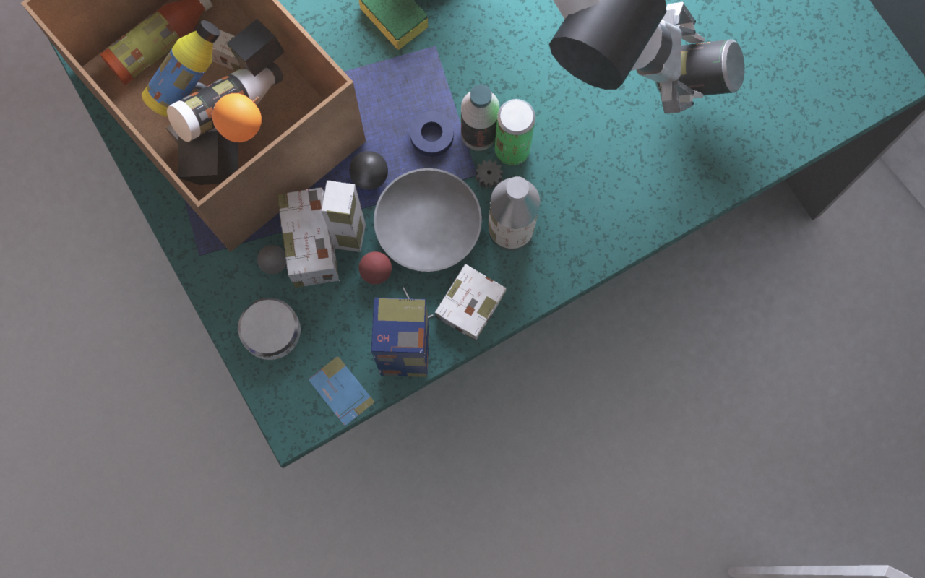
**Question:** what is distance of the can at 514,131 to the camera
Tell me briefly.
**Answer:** Close to 163 cm.

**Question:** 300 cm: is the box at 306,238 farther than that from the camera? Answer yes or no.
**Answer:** no

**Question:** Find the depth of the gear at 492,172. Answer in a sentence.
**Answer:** That's 173 cm.

